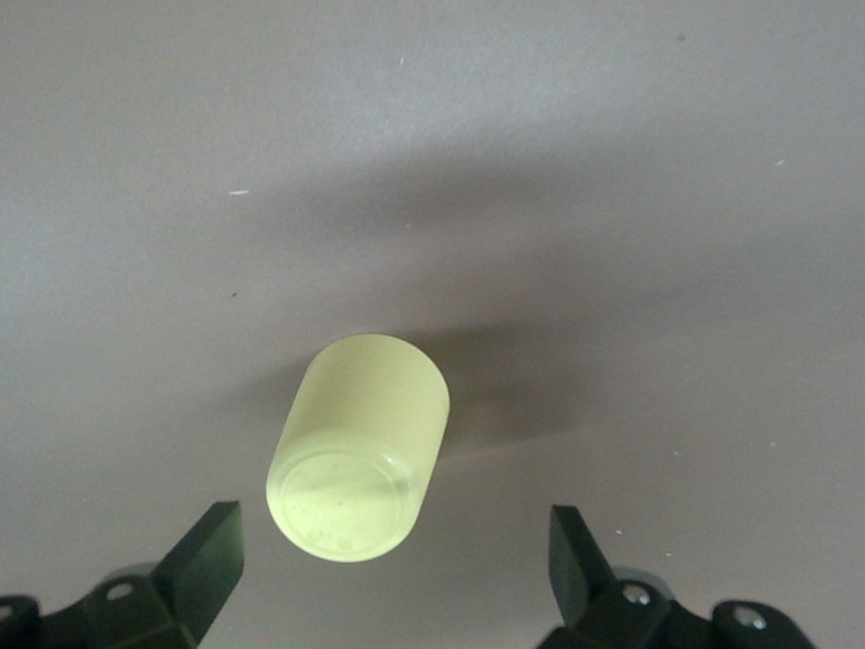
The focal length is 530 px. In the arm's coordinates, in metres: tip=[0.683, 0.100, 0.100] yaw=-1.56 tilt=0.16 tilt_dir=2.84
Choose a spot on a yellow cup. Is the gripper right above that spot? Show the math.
Yellow cup: pixel (362, 453)
Spot straight below the gripper: (407, 480)
Offset right in the picture ~ -0.015 m
Offset up in the picture ~ 0.012 m
Picture right, in the arm's axes = (cos(yaw), sin(yaw)) = (cos(-1.56), sin(-1.56)) = (0.011, -1.000)
Picture up, in the arm's axes = (-sin(yaw), cos(yaw)) = (1.000, 0.011)
Move = offset right * picture right + offset up * picture up = -0.015 * (0.011, -1.000) + 0.012 * (1.000, 0.011) = (0.012, 0.015) m
New position = tip + move = (0.683, 0.100) + (0.012, 0.015) = (0.695, 0.115) m
Length of the move = sqrt(0.012**2 + 0.015**2) = 0.019 m
Lined up (within 0.02 m)? 0.019 < 0.02, so yes
